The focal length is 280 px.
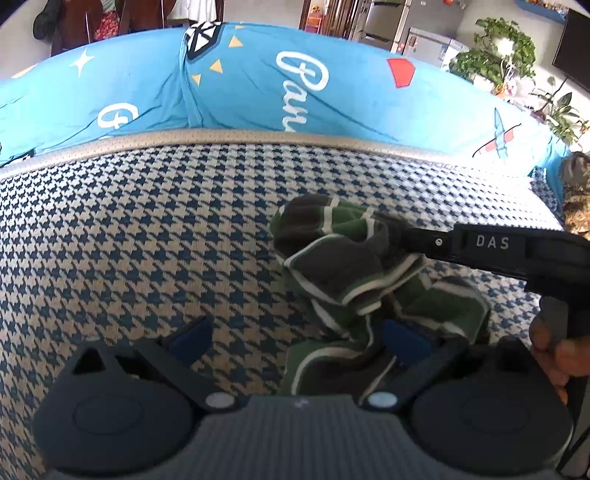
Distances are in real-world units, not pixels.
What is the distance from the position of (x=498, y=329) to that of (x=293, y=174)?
0.317m

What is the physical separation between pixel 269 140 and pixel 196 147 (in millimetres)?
107

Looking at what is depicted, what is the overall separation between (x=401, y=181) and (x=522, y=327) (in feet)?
0.890

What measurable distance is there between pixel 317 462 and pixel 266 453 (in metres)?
0.010

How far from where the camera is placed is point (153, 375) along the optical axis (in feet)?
0.237

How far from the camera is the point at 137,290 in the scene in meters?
0.214

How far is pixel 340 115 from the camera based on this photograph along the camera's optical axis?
1.334 ft

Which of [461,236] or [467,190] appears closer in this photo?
[461,236]

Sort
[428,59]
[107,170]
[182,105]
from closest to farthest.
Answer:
[107,170]
[182,105]
[428,59]

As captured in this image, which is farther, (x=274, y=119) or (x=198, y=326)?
(x=274, y=119)

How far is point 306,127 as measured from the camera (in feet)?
1.345

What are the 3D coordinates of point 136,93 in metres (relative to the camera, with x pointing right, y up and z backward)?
(-0.249, 0.243, -0.307)

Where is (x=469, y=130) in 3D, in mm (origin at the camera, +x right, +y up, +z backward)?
(357, 264, -460)

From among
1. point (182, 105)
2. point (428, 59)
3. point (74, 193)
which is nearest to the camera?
point (74, 193)

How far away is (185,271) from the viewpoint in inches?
9.23

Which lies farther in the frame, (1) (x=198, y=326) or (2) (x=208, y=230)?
(2) (x=208, y=230)

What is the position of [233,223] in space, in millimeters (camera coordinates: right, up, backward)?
(-69, 32, -277)

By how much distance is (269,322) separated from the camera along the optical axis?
222 mm

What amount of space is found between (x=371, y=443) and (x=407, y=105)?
50.9cm

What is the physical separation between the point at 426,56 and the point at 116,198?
6.859 ft

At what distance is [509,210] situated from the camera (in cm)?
41.3

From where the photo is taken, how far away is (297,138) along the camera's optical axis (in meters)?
0.397

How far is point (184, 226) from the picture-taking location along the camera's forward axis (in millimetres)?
263
